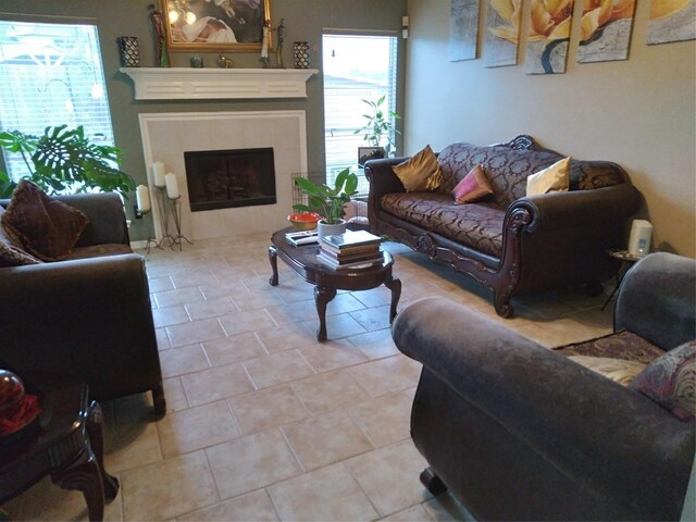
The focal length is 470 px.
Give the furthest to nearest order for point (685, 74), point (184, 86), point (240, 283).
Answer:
point (184, 86) > point (240, 283) > point (685, 74)

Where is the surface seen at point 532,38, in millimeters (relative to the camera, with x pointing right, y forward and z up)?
(1412, 3617, 1704)

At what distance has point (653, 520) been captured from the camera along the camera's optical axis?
0.81 m

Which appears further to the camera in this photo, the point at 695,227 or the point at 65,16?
the point at 65,16

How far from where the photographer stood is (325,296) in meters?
2.63

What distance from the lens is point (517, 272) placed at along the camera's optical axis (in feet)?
9.29

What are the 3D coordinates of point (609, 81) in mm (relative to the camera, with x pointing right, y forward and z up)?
(1750, 3158, 1204)

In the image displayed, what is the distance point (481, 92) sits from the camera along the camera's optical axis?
4227 millimetres

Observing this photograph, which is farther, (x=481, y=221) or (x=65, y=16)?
(x=65, y=16)

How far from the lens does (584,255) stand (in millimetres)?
3000

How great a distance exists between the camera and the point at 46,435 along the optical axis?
1.25 metres

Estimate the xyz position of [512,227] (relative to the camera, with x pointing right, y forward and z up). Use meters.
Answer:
(0.97, 2.78, 0.20)

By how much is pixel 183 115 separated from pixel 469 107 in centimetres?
265

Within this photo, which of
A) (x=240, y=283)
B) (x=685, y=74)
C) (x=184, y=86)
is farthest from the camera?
(x=184, y=86)

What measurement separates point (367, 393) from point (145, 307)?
1.05m

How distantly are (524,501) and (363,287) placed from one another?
1.57 metres

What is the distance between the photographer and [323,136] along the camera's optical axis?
16.4 ft

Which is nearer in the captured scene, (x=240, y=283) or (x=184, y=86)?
(x=240, y=283)

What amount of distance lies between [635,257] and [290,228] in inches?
88.5

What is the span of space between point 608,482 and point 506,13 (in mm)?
3883

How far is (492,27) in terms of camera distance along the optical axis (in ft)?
13.0

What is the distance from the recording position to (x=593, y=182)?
3014mm

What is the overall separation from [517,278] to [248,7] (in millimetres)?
3423
